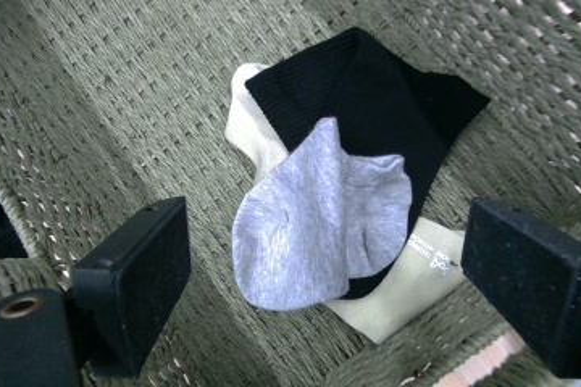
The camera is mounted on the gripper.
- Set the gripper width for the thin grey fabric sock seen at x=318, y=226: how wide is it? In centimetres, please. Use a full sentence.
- The span of the thin grey fabric sock seen at x=318, y=226 from edge to edge is 10.6 cm.
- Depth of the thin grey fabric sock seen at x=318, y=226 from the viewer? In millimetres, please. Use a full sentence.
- From where the picture was taken, the thin grey fabric sock seen at x=318, y=226 is about 158 mm away.
